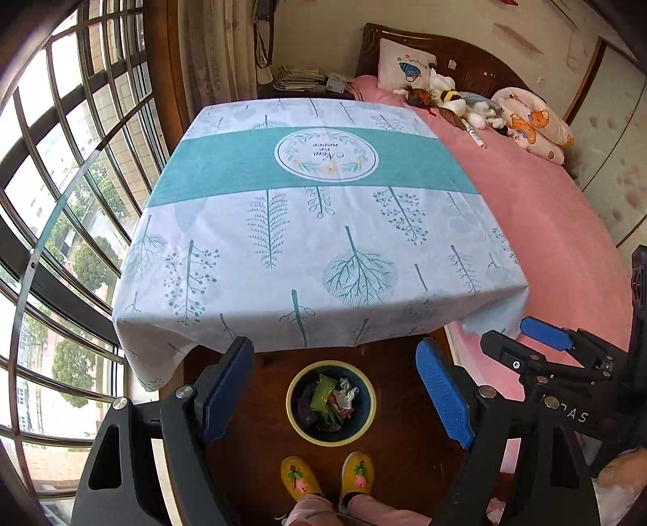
Give the depth of the round bin relative to the camera. Use m. Round it.
=> Looks like 0.60 metres.
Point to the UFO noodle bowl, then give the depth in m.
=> This image doesn't seem to have a UFO noodle bowl in it.
